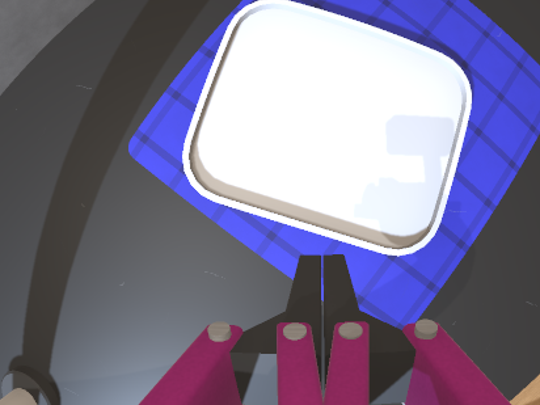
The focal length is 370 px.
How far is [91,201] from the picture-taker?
36.8cm

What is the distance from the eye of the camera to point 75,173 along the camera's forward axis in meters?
0.369

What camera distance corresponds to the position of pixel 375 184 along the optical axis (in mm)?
348

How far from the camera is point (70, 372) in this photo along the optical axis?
14.69 inches

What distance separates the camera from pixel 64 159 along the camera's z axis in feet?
1.213

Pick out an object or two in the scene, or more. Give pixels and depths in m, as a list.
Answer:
- tray [329, 127]: 0.350 m

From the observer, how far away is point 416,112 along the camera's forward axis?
0.345 m

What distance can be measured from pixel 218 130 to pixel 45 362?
35.2 cm

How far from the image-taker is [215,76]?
349 millimetres

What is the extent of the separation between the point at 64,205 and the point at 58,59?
0.559 feet

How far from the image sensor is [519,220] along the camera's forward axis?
1.122 ft

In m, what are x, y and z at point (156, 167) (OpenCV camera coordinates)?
(-0.115, -0.036, 0.363)

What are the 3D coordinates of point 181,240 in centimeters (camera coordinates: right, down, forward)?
(-8.9, 3.7, 36.3)
